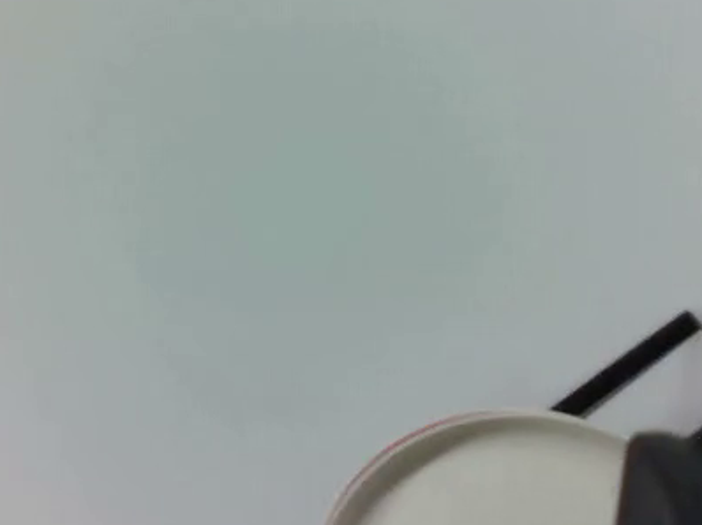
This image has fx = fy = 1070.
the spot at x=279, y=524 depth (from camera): 603 mm
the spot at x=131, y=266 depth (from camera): 577 mm
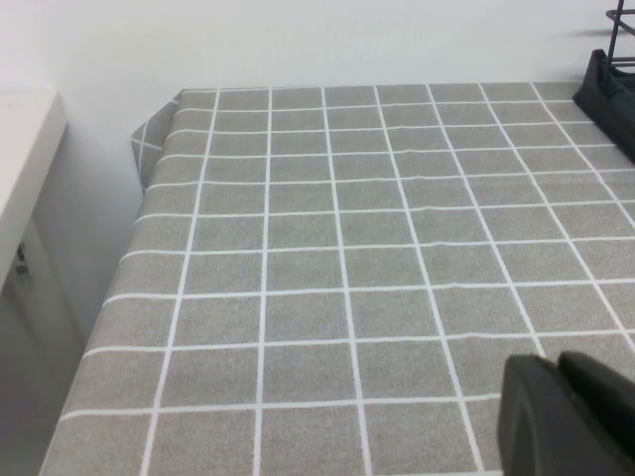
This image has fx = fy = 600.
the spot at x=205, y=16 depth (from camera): 531 mm
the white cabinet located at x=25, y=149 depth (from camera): 490 mm
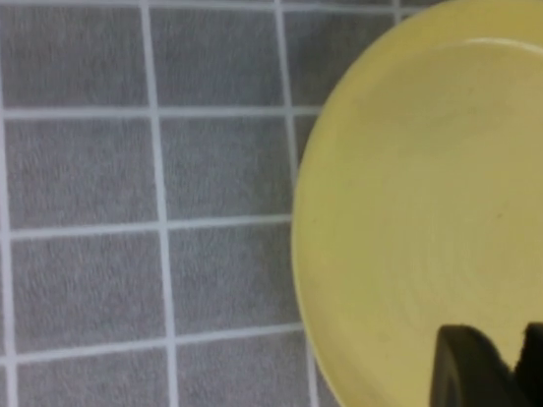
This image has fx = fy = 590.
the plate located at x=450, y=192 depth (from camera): 237 mm
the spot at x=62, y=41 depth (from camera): 208 mm
